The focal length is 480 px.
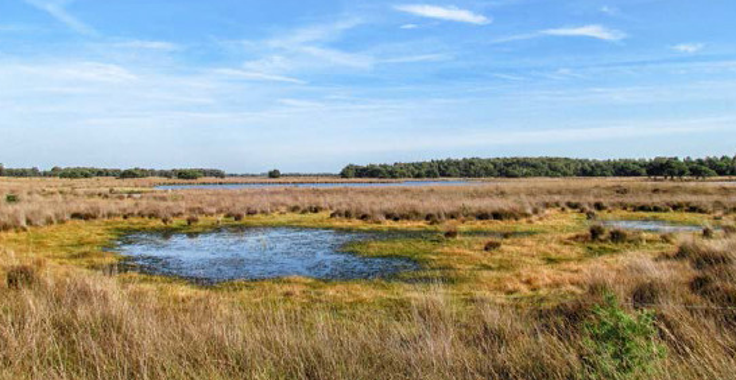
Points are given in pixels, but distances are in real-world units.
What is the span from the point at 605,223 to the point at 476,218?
26.3 ft

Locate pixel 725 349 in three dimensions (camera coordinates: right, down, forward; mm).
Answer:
(4078, 1820, 5224)

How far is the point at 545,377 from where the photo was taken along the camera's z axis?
15.0 ft

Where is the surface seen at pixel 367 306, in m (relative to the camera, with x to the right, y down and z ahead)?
(-0.01, 2.52, 10.25)

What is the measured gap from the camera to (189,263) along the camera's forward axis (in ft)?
56.3

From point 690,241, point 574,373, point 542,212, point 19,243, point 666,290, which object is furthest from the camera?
point 542,212

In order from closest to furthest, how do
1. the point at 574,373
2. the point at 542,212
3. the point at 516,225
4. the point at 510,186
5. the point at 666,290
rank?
the point at 574,373, the point at 666,290, the point at 516,225, the point at 542,212, the point at 510,186

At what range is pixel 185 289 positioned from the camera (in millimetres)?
12448

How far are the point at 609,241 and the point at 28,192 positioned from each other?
186ft

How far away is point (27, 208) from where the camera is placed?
3064cm

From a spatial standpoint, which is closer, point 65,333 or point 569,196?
point 65,333

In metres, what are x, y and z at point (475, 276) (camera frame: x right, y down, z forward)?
(3.13, 2.54, 13.75)

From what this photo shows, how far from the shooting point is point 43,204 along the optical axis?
35042mm

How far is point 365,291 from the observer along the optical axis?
12082 millimetres

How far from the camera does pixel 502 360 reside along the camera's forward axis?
16.2 feet

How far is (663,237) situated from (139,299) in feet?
66.1

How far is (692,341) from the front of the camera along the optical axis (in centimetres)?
542

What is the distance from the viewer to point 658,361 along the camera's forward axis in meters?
4.25

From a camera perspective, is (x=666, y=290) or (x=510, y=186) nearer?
(x=666, y=290)

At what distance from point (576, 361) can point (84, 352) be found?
17.3 ft

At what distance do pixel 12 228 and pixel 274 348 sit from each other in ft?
87.8

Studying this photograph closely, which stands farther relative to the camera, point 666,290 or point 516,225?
point 516,225

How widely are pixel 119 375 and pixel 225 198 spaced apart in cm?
4568
